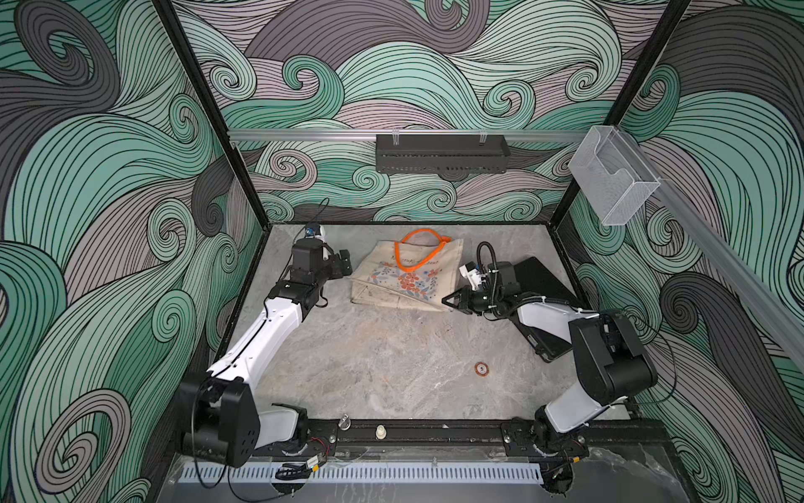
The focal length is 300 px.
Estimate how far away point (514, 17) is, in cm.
75.3
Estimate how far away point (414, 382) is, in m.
0.844
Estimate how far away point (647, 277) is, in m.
0.828
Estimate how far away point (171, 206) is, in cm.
77.0
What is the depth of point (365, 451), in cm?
73.4
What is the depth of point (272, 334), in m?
0.504
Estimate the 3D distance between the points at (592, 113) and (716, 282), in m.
0.569
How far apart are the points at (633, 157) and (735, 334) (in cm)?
48.0
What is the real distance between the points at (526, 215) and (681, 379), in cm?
71.1
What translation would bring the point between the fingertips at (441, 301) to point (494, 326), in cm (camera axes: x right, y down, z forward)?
17.3, 8.5, 4.5
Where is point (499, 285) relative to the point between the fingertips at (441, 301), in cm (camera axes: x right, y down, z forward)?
12.0, -6.7, -15.3
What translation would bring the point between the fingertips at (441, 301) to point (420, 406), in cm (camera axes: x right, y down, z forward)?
-7.1, 25.8, -10.6
